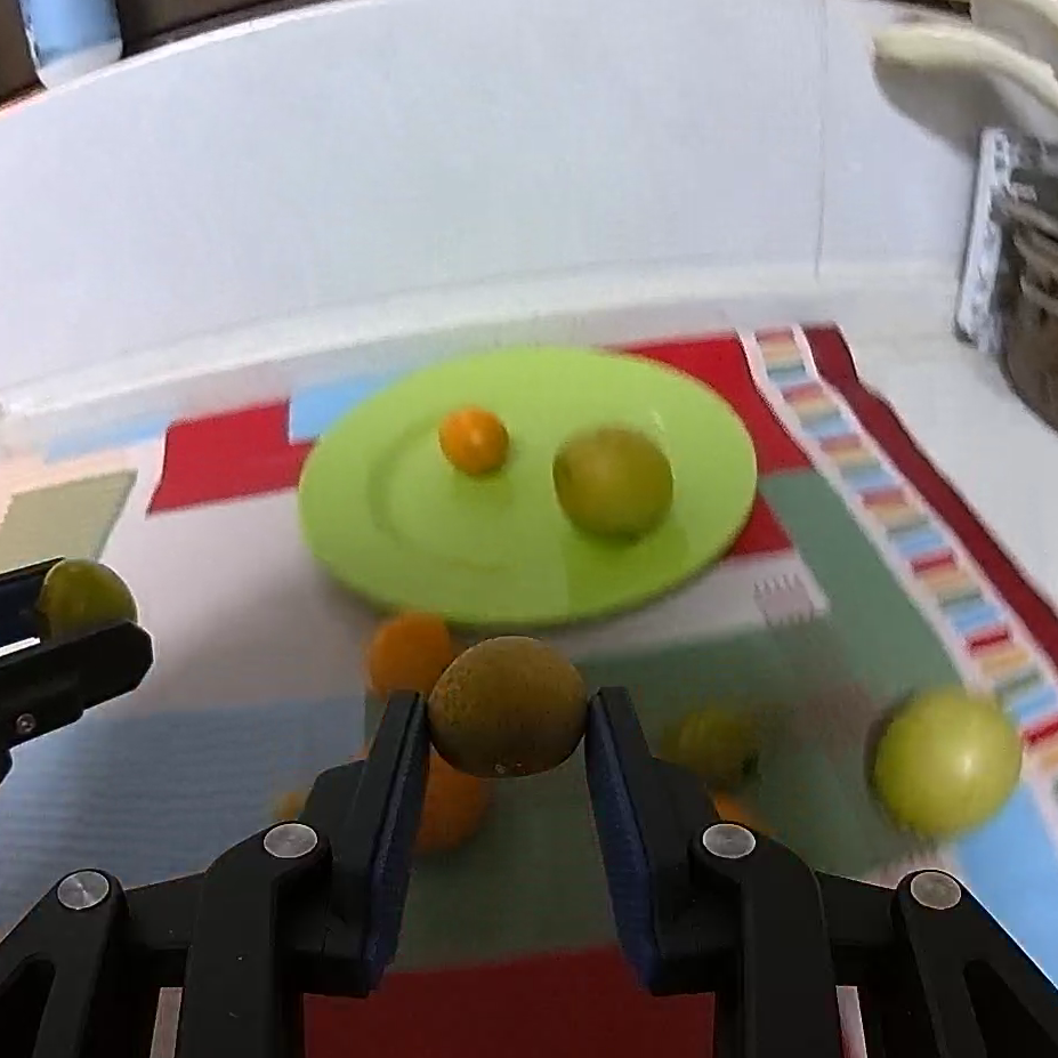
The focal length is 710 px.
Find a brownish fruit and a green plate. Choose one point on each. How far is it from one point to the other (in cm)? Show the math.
Brownish fruit: at (506, 707), depth ~ 10.6 cm
Green plate: at (406, 533), depth ~ 32.0 cm
Offset in the image plane ~ 5.1 cm
Depth offset = 32.0 - 10.6 = 21.4 cm
Straight-line distance = sqrt(offset in the image plane**2 + depth offset**2) = sqrt(5.1**2 + 21.4**2) = 22.0 cm
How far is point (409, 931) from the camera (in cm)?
18.3
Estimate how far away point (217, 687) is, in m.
0.265
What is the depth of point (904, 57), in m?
0.307
